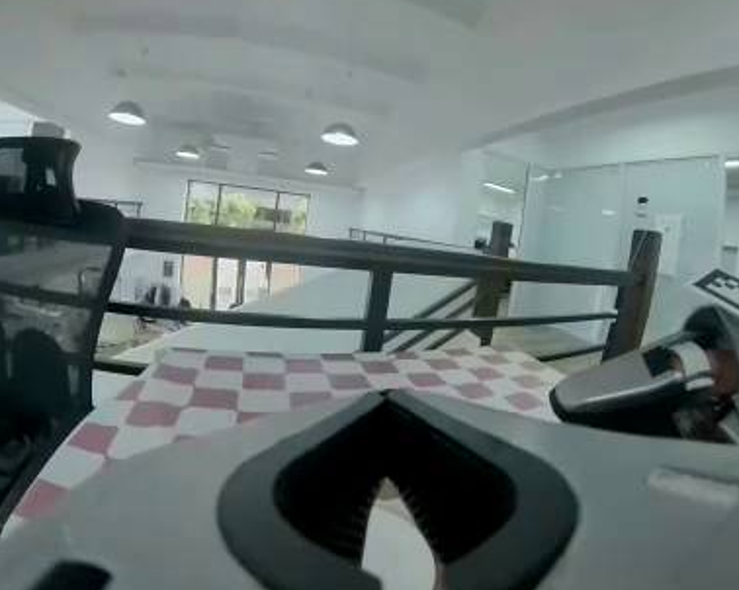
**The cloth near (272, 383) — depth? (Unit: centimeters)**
60 centimeters.

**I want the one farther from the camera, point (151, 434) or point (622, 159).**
Point (622, 159).

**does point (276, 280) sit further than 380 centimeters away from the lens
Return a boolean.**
True

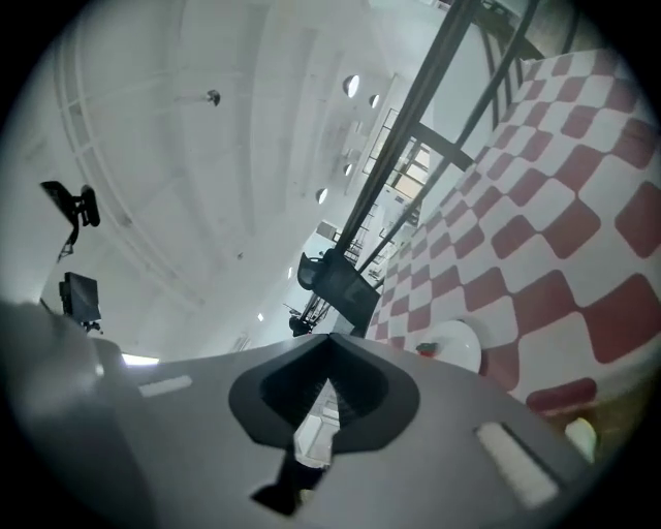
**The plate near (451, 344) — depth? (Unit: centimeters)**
23 centimeters.

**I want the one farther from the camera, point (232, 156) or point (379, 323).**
Point (232, 156).

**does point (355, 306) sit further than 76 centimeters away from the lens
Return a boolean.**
True

